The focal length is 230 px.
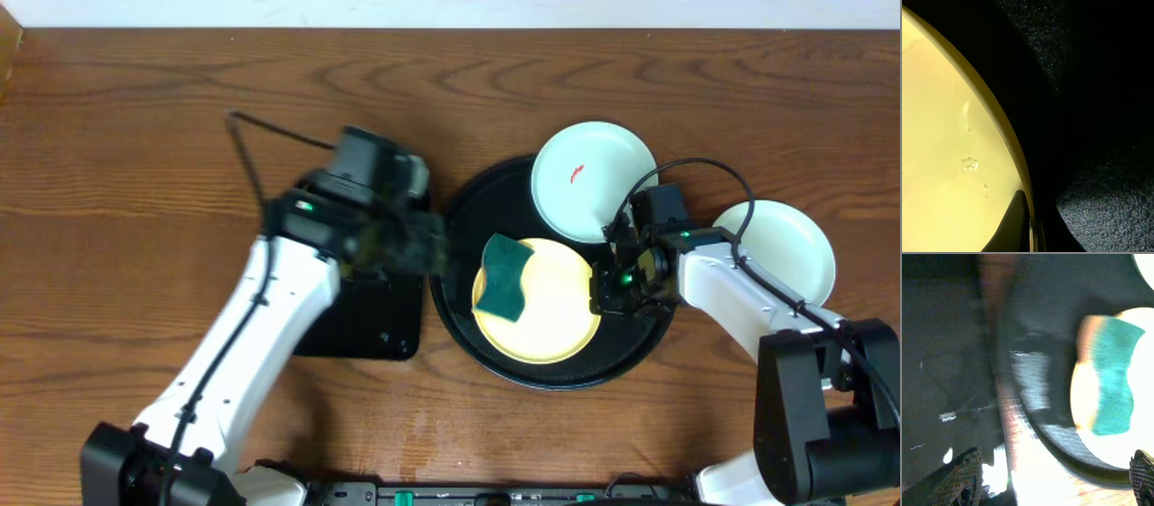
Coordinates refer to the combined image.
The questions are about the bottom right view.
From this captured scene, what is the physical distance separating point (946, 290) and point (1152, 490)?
21.3 cm

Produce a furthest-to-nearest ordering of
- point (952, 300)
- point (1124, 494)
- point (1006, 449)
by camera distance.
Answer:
1. point (1124, 494)
2. point (1006, 449)
3. point (952, 300)

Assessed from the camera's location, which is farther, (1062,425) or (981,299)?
(1062,425)

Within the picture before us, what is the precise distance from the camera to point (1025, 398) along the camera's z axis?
0.238m

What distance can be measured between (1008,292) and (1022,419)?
0.417 feet

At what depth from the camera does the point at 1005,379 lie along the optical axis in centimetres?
23.1

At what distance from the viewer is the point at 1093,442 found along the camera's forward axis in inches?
10.35

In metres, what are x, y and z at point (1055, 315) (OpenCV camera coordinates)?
(0.028, -0.067, 0.233)

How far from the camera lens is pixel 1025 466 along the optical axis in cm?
25.0

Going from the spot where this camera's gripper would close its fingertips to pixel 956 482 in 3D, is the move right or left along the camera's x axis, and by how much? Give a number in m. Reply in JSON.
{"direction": "left", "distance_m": 0.034}

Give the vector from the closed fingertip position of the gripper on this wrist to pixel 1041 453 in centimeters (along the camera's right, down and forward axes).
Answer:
(0.3, 4.7, 15.6)

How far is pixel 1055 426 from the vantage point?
0.820ft

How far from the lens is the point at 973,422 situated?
230mm

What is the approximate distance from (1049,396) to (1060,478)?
10.2cm

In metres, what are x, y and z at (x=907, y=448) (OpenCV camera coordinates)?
(-0.109, 0.063, 0.221)

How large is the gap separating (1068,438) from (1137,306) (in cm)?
17.4

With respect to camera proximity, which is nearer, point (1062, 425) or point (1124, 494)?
point (1062, 425)

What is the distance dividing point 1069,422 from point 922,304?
7.22 inches

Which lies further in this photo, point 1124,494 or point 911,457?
point 1124,494

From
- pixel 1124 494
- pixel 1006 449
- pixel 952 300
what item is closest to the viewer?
pixel 952 300

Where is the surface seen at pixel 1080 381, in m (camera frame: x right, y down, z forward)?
(0.057, 0.001, 0.244)

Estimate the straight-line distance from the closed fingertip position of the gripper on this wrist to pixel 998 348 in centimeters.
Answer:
15.1

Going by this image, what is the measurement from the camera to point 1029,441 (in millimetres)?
246

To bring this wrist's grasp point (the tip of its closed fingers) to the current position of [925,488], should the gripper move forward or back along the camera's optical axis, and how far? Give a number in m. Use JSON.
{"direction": "back", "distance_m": 0.030}

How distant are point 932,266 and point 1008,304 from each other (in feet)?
0.226

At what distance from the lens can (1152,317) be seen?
25.8 centimetres

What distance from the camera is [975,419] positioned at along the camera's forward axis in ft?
0.757
